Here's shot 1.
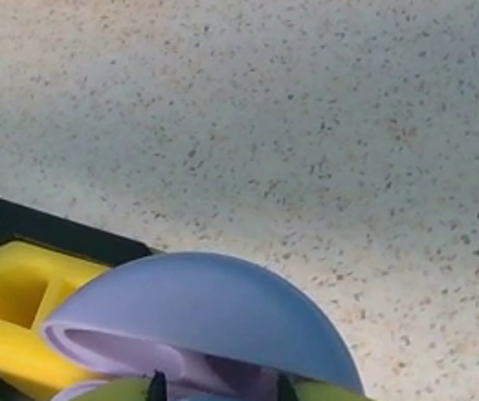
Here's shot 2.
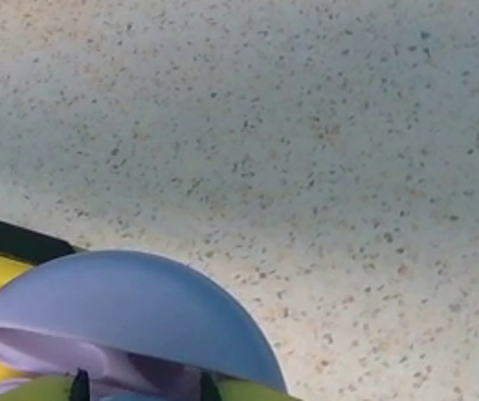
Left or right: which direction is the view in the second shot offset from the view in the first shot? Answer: right
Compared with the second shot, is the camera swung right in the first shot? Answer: no
